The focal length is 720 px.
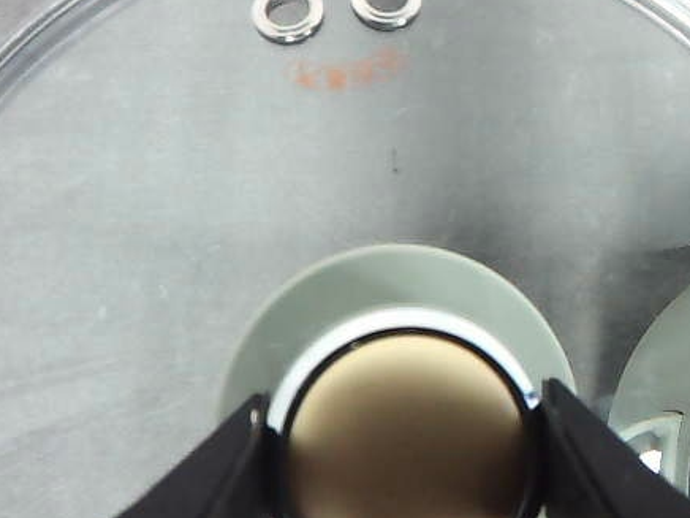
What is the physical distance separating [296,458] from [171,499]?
2.3 centimetres

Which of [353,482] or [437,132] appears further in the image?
[437,132]

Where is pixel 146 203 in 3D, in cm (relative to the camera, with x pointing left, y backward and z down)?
(12.1, -45.5, -3.4)

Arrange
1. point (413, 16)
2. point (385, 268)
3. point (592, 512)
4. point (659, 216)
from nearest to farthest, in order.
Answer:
point (592, 512), point (385, 268), point (659, 216), point (413, 16)

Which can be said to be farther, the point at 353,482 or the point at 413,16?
the point at 413,16

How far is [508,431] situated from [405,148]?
34.6cm

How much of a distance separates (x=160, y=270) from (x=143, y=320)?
3.1 centimetres

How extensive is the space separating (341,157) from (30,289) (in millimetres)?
200

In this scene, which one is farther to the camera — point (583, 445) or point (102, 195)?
point (102, 195)

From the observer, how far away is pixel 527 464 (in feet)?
0.364

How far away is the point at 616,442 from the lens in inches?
3.96

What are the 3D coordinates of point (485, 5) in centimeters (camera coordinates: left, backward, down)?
(-9.0, -45.4, -16.4)

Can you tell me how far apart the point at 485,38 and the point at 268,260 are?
196 mm

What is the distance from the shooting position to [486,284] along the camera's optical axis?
0.989 feet

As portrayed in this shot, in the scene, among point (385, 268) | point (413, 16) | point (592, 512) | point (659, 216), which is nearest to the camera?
point (592, 512)

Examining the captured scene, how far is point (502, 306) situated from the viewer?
28.8cm

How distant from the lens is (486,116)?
0.440 meters

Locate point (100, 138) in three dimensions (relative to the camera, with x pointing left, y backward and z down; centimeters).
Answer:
(15.2, -46.6, -7.6)

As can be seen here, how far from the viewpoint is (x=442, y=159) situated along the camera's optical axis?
1.439ft

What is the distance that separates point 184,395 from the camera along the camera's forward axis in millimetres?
430

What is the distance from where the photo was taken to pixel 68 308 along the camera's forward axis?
0.448 m

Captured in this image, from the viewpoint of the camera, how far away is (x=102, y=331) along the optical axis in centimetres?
44.3

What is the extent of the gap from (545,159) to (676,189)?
8.1 centimetres
